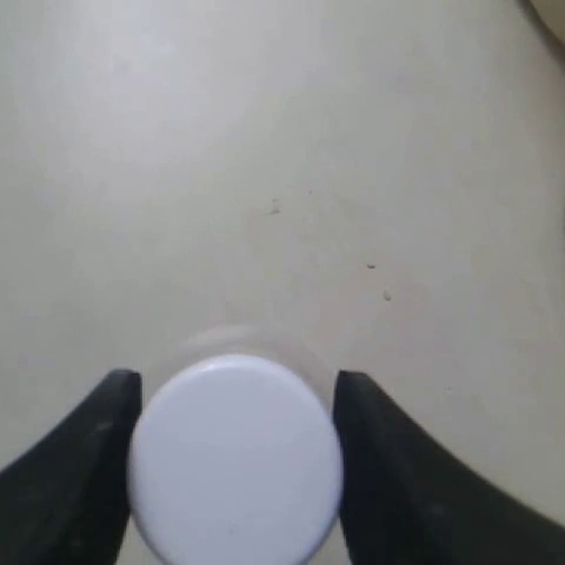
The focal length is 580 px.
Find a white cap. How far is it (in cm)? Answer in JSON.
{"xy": [236, 460], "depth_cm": 9.9}
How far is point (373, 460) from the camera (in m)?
0.086
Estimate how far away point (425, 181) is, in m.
0.270
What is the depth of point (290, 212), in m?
0.268
